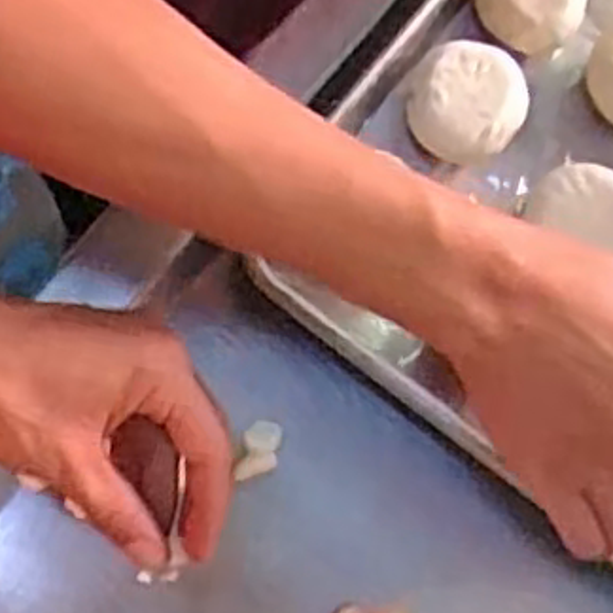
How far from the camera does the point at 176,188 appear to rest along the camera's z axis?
14.27 inches

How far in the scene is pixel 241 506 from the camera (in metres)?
0.496

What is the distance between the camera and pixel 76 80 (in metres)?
0.341

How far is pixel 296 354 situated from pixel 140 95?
197 mm

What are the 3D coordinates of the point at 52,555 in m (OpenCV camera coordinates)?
(-0.112, 0.109, 0.477)

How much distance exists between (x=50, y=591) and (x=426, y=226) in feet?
0.770

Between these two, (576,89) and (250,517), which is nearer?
(250,517)

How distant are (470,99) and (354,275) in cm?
17.2

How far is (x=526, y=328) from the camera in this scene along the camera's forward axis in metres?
0.390

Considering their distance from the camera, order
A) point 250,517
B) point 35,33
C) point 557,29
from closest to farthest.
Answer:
point 35,33
point 250,517
point 557,29

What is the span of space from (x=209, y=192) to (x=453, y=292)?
0.090 metres

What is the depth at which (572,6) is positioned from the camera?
21.69 inches

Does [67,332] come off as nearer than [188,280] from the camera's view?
Yes

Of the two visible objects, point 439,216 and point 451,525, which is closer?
point 439,216

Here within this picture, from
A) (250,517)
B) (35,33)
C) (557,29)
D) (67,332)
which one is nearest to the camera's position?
(35,33)

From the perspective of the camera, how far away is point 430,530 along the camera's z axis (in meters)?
0.495

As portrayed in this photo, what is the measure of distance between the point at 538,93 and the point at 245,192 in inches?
9.72

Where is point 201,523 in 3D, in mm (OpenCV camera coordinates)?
(-40, 82, 418)

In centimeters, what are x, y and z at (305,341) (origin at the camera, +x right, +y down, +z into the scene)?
(-0.1, 1.6, 52.0)

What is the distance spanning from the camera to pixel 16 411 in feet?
1.227

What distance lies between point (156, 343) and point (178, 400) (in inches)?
0.87

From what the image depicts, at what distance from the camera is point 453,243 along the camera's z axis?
38.3 centimetres

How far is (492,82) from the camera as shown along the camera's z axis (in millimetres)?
525
